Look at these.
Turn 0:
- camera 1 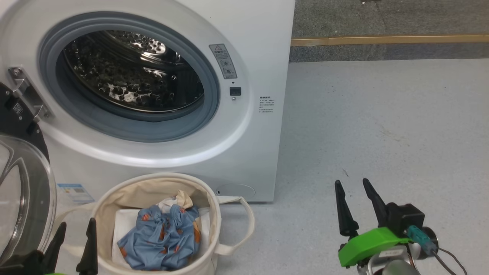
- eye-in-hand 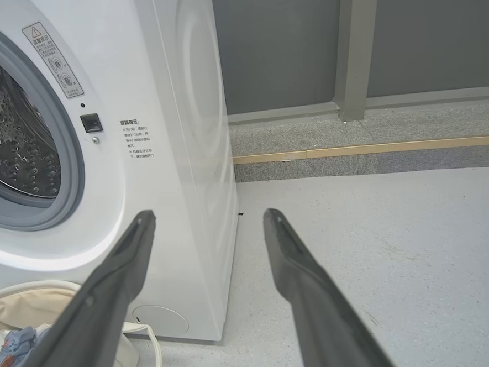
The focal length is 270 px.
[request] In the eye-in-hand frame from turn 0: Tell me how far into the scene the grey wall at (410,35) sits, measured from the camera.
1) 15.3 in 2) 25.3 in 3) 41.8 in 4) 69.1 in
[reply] 3
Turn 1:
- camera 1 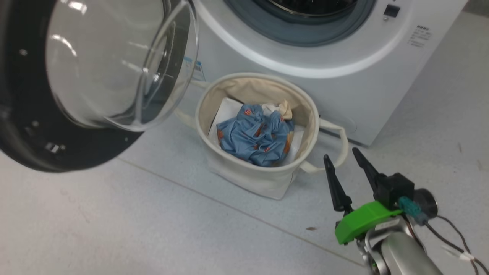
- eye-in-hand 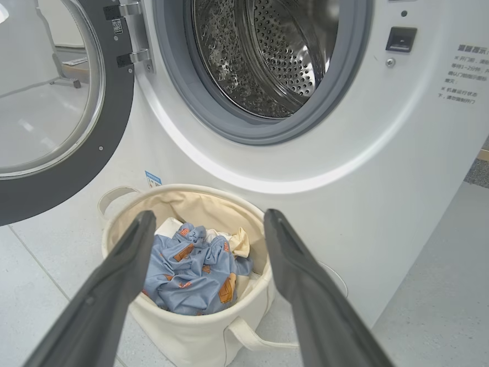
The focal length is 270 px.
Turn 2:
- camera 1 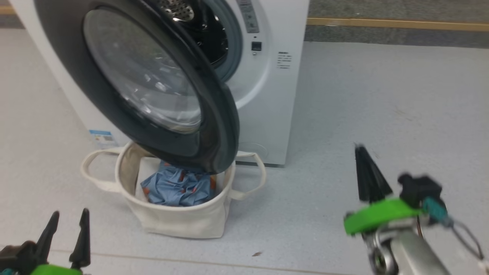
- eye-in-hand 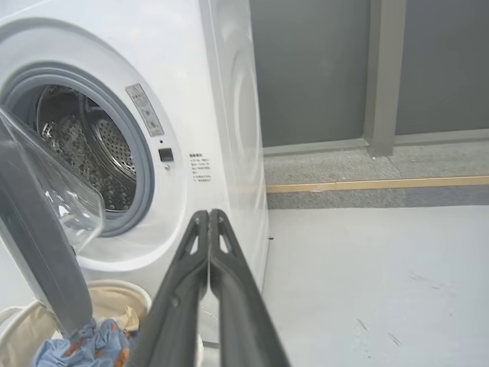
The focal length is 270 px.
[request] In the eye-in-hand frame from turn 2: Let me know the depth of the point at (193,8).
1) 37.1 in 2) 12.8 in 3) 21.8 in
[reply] 2
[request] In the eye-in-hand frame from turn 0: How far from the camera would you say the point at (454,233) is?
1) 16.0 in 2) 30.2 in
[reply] 2
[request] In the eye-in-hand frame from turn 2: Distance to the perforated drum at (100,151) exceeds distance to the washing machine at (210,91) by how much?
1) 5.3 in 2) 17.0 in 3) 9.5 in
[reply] 2
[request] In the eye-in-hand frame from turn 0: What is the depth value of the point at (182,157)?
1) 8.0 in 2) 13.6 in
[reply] 2
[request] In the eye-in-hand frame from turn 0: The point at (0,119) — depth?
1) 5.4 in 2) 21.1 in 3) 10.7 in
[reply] 2
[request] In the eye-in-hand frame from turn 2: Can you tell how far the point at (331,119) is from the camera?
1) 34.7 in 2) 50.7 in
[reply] 2
